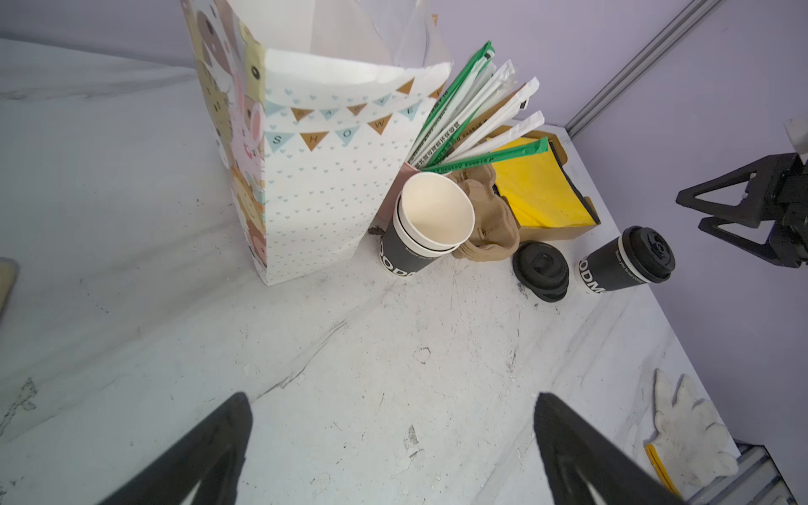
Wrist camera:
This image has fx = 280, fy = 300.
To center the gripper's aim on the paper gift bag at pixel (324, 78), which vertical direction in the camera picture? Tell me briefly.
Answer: It's up.
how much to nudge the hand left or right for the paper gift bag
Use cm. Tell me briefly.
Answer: Best guess: 3.2 centimetres left.
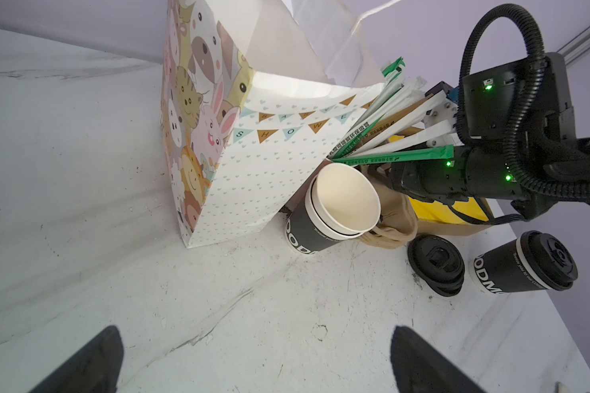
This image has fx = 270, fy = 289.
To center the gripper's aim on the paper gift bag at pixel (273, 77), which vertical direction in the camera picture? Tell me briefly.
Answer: It's up.
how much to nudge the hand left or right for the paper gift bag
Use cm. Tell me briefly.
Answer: Best guess: 1.0 centimetres right.
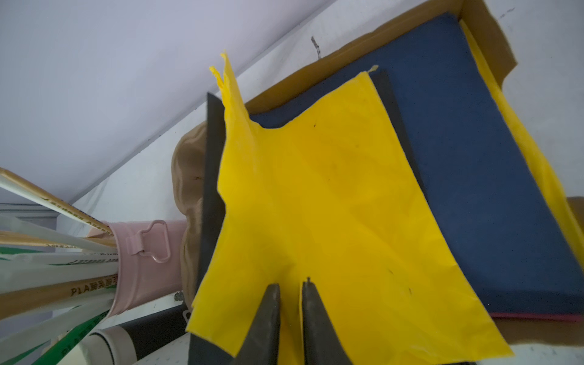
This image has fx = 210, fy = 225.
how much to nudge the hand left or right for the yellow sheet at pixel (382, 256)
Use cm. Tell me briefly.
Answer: Best guess: 7.1 centimetres right.
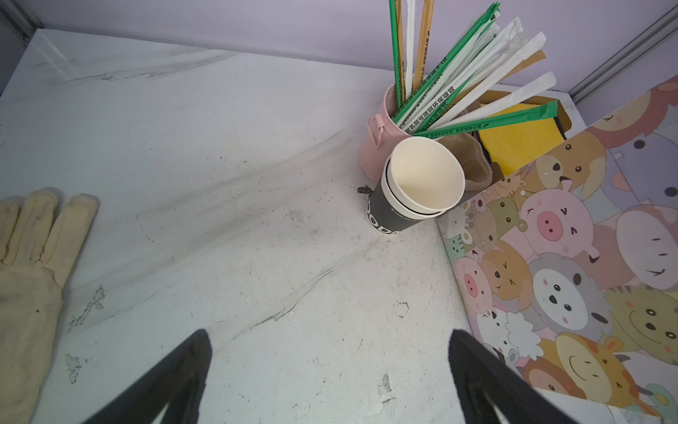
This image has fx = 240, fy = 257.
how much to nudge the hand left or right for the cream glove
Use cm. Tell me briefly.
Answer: Best guess: 31.8 centimetres left.
